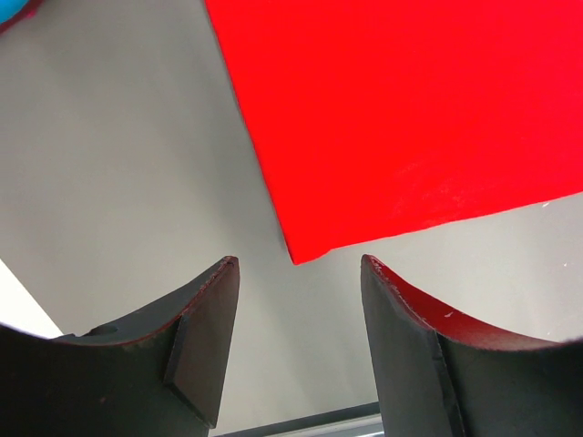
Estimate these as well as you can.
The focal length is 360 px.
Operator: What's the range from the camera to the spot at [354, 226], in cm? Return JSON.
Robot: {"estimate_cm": 24.7}
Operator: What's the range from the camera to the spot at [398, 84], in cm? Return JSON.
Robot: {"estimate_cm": 20.9}
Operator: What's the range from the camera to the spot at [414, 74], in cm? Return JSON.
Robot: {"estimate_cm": 20.6}
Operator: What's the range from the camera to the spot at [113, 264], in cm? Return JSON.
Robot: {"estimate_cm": 28.2}
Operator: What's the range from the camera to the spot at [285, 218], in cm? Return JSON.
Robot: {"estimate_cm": 24.8}
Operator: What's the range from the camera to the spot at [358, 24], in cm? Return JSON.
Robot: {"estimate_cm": 19.7}
